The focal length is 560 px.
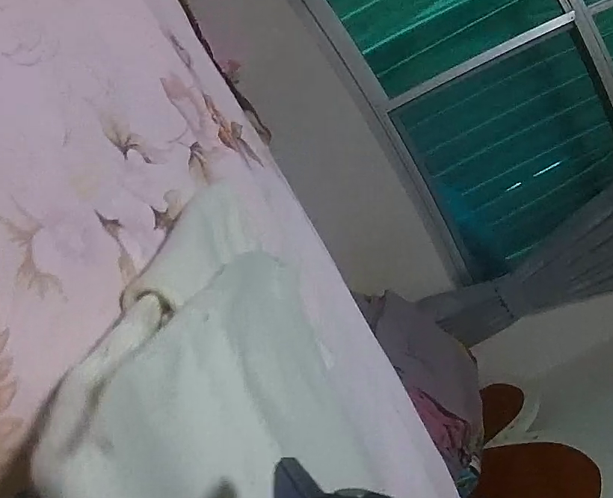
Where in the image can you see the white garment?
[188, 367]

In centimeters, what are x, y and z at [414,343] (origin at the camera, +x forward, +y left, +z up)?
(168.8, -34.0, -28.4)

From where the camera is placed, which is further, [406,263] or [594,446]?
[406,263]

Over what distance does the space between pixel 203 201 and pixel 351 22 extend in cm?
177.1

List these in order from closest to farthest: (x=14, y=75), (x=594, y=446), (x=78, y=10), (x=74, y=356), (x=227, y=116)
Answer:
(x=74, y=356), (x=14, y=75), (x=78, y=10), (x=227, y=116), (x=594, y=446)

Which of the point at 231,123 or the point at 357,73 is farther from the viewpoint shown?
the point at 357,73

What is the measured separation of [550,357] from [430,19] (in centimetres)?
137.2

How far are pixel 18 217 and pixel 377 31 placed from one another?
6.296 ft

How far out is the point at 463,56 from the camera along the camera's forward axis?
1.88m

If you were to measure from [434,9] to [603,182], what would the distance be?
92.3 centimetres

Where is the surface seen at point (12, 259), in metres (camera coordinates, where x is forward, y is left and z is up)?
(0.121, 0.071, -0.001)

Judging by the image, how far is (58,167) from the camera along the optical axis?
162 millimetres

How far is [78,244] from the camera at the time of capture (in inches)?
6.03

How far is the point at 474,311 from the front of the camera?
2009 mm

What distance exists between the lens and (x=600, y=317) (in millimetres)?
2052

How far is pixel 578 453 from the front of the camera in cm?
151.3

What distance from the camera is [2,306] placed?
11.1cm

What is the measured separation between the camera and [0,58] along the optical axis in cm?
15.7
